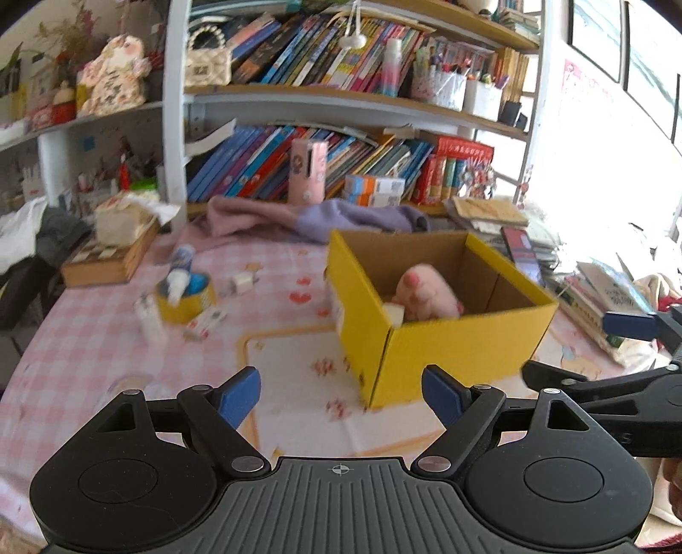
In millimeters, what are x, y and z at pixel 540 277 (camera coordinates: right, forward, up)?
(433, 602, 36)

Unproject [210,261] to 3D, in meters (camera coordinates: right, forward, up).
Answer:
(-0.252, 0.570, 0.063)

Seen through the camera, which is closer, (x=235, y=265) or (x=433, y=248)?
(x=433, y=248)

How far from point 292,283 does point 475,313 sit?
0.312 meters

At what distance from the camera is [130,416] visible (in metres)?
0.076

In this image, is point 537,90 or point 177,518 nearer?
point 177,518

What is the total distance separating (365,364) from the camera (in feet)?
1.091

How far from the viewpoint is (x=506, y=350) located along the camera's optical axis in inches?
13.55

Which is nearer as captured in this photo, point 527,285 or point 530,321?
point 530,321

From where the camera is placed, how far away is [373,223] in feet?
2.347

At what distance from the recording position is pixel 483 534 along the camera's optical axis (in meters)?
0.039

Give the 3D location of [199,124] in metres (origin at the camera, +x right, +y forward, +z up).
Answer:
(-0.419, 0.767, 0.497)

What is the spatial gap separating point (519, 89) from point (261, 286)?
922 millimetres

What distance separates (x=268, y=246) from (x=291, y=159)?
21.4cm

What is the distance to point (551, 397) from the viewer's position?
8.0cm

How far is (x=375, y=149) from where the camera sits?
0.760m

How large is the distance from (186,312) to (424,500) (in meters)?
0.425

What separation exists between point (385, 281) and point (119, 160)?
2.821 ft

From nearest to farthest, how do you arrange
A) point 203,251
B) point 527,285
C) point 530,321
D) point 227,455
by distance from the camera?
1. point 227,455
2. point 530,321
3. point 527,285
4. point 203,251

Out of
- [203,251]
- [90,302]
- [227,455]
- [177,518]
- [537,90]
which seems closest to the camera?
[177,518]

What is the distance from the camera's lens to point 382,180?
0.755m

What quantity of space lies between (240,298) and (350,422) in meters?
0.267

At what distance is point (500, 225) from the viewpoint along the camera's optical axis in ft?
2.223
